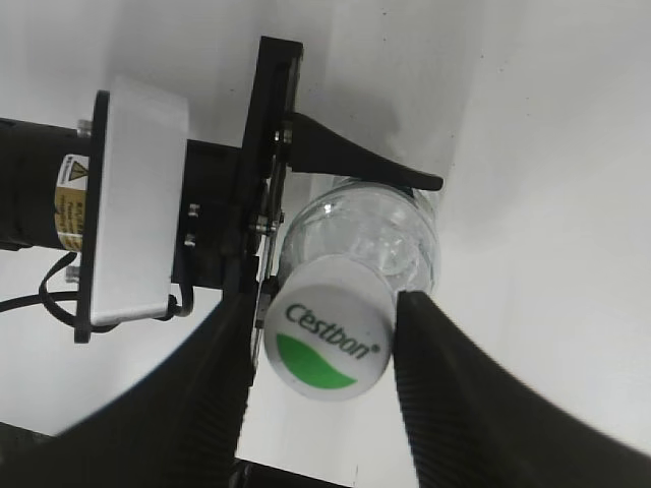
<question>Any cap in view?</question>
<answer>yes</answer>
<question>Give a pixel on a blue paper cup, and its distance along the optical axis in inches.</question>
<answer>This photo doesn't show any blue paper cup.</answer>
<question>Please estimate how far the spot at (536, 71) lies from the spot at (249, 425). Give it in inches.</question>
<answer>Close to 11.3 in.</answer>
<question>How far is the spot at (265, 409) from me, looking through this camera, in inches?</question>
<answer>It's about 13.6 in away.</answer>
